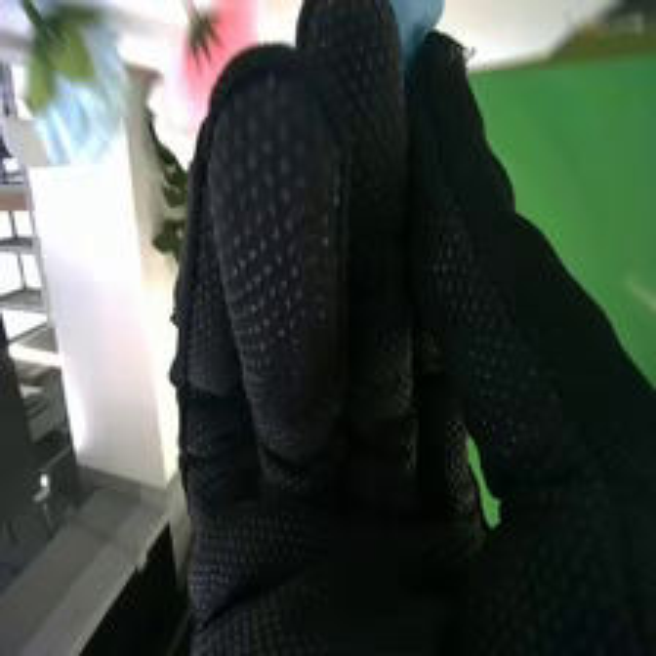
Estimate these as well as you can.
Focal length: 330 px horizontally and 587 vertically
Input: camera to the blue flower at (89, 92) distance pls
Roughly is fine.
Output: Close to 15 centimetres.
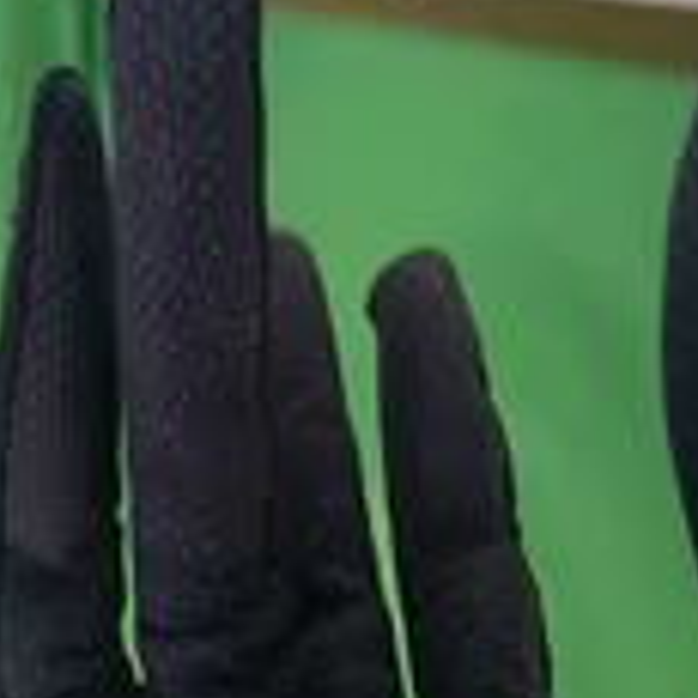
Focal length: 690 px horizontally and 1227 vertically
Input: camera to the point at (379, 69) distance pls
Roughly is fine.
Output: Close to 116 centimetres.
